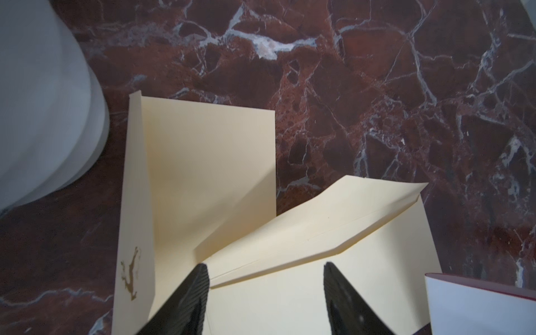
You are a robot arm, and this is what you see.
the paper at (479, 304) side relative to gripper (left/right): Right.
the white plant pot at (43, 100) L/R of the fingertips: Left.
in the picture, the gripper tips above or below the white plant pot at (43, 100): Below.
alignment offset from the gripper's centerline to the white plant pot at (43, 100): Left by 8.0 centimetres / up by 7.7 centimetres.
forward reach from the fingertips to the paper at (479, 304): 1.2 centimetres.
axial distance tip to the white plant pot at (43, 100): 0.8 centimetres.
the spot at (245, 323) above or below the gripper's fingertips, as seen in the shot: Below.
